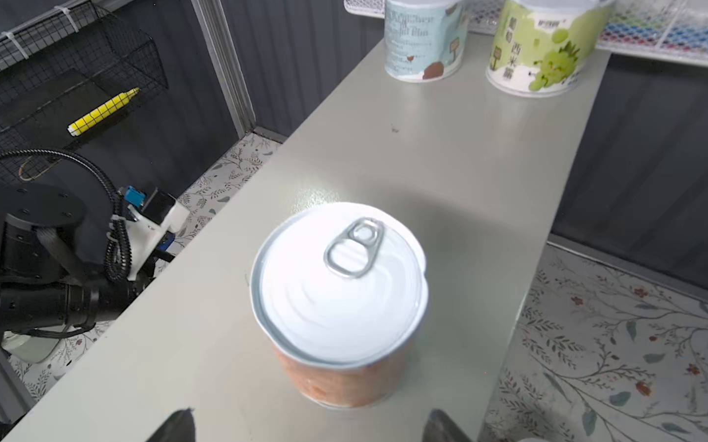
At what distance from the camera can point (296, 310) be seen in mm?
131

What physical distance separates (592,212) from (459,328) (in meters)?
0.544

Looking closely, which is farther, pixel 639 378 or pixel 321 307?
pixel 639 378

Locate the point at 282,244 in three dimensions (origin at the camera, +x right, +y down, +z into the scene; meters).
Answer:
(-0.034, 0.011, 0.149)

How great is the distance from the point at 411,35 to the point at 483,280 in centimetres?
20.9

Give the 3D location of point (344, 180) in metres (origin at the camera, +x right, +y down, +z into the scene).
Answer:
(-0.009, -0.029, 0.261)

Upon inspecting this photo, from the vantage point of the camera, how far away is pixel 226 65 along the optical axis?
812 mm

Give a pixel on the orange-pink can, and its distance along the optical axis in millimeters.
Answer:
(339, 290), 135 millimeters

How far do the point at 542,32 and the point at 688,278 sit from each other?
55.5 cm

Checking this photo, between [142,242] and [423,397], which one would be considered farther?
[142,242]

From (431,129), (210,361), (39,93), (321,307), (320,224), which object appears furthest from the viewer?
(39,93)

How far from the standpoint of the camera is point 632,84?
47.4 centimetres

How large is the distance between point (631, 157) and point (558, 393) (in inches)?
12.79

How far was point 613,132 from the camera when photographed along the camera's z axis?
1.704 ft

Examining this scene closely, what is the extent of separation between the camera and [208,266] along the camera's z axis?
21.8 cm

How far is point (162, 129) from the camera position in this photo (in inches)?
28.68

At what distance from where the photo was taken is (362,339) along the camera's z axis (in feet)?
0.408

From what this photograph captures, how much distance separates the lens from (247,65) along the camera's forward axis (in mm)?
811
